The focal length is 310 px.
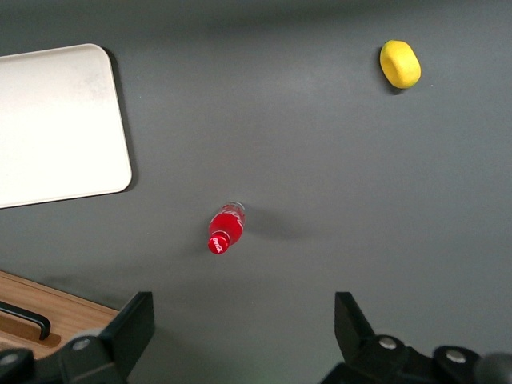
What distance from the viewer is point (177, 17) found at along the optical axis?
0.55 m

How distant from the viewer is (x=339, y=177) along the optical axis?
0.59 m

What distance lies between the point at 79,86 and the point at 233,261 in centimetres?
44.0

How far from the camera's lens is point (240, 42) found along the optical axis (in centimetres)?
55.3

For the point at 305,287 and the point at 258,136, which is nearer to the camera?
the point at 258,136

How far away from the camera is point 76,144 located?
57.9 cm

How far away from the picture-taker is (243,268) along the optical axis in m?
0.62

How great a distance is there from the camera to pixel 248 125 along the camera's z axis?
57.5 cm

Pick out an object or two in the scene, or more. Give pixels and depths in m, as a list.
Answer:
- red bottle (224, 230): 0.432 m
- white tray (56, 128): 0.574 m
- black handle (30, 315): 0.497 m

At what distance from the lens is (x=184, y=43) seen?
55.3cm

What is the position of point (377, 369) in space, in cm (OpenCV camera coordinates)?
(3.1, 4.7, 8.1)

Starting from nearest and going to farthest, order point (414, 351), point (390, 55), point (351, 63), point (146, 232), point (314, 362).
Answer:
point (414, 351), point (390, 55), point (351, 63), point (146, 232), point (314, 362)

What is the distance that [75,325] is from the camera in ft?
1.82

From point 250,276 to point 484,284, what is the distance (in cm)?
47.9

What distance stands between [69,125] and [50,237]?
0.22 m

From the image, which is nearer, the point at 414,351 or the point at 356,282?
the point at 414,351

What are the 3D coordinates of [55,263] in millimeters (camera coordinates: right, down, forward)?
(-411, 144, 616)

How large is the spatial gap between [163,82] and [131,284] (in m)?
0.40
